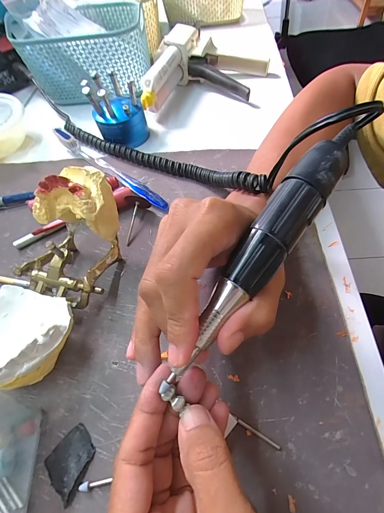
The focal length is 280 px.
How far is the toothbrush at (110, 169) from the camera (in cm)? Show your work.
Edges: (52, 130), (168, 210)
Physical size across the line of sight ≈ 15.5 cm
Size in pixels = √((168 - 52)² + (210 - 130)²) = 141 px
Distance = focal length × physical size / size in pixels = 280 × 15.5 / 141 = 30.8 cm
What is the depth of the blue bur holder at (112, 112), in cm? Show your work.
Edges: (94, 71), (128, 146)
Physical size across the line of sight ≈ 9.9 cm
Size in pixels = √((128 - 94)² + (146 - 71)²) = 82 px
Distance = focal length × physical size / size in pixels = 280 × 9.9 / 82 = 33.8 cm
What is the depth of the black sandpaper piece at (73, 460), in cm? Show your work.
Edges: (81, 423), (64, 507)
Physical size across the line of sight ≈ 5.2 cm
Size in pixels = √((81 - 64)² + (507 - 423)²) = 86 px
Distance = focal length × physical size / size in pixels = 280 × 5.2 / 86 = 16.9 cm
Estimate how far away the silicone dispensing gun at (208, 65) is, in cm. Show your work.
Edges: (146, 72), (267, 72)
Physical size across the line of sight ≈ 16.9 cm
Size in pixels = 267 - 146 = 121 px
Distance = focal length × physical size / size in pixels = 280 × 16.9 / 121 = 39.1 cm
